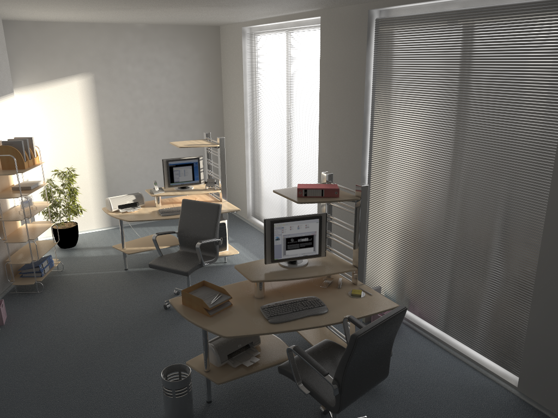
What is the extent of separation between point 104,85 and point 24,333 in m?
3.76

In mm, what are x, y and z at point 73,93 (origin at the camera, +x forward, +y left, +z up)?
(6766, 2872, 1621)

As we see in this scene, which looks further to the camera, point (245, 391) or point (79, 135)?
point (79, 135)

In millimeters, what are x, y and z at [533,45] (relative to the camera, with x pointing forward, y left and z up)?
(3284, -1731, 1113)

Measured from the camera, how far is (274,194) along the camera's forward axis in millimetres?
6903

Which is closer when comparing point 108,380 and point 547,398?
point 547,398

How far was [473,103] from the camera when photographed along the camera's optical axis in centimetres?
377

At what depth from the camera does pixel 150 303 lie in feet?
16.9

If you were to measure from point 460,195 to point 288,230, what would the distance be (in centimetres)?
148

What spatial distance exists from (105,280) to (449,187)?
399 cm

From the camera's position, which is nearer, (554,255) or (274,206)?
(554,255)

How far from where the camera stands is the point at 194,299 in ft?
11.5

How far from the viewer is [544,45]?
10.6 ft

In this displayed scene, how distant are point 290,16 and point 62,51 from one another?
10.4ft

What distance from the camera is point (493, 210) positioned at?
12.3 feet

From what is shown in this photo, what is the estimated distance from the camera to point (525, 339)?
369 centimetres

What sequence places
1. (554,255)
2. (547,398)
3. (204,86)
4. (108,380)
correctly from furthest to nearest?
1. (204,86)
2. (108,380)
3. (547,398)
4. (554,255)

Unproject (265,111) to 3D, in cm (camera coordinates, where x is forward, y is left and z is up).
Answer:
(682, 19, 138)

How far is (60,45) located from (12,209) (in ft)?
8.07

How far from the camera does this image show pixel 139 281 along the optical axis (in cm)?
568

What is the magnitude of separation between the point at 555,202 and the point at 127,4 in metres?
3.99

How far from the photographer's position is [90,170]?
713cm

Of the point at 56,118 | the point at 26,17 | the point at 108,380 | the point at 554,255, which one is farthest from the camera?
the point at 56,118
